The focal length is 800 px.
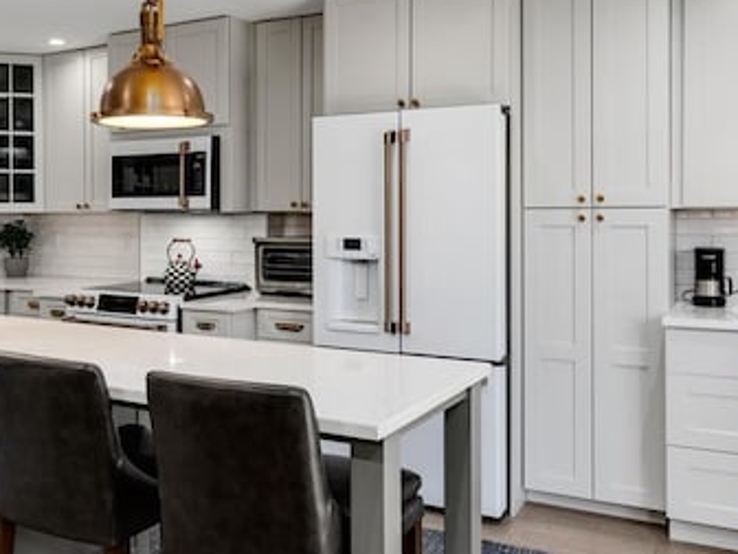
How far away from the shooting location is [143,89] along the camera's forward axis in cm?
219

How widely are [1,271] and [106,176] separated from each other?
1.47 meters

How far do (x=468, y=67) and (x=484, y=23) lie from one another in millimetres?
205

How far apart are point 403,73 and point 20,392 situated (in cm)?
239

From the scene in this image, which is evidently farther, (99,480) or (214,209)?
(214,209)

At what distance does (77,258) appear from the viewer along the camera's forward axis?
5.79 metres

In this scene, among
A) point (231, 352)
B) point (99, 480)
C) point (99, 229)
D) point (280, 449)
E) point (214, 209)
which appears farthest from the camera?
point (99, 229)

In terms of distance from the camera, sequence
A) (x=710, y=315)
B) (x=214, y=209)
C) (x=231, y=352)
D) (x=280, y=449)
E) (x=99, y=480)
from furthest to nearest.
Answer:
(x=214, y=209) → (x=710, y=315) → (x=231, y=352) → (x=99, y=480) → (x=280, y=449)

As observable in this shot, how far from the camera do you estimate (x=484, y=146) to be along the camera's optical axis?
11.4 feet

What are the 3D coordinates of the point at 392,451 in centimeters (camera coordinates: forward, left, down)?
(182, -5, 39)

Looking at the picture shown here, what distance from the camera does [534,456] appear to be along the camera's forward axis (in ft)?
12.5

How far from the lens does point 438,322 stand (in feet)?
11.9

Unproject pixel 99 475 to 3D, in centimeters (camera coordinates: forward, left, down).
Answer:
(202, 68, 49)

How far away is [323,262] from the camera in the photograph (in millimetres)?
3929

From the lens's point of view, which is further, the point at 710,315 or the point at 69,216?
the point at 69,216

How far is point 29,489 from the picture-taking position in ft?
6.94

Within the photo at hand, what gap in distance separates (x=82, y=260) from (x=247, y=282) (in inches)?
59.2

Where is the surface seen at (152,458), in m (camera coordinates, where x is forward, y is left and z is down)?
(2.38, 0.64, 0.53)

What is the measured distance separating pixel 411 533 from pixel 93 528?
0.83 meters

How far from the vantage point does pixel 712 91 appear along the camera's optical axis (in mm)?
3518

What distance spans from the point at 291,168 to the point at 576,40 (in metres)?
1.71

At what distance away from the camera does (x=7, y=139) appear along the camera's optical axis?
212 inches
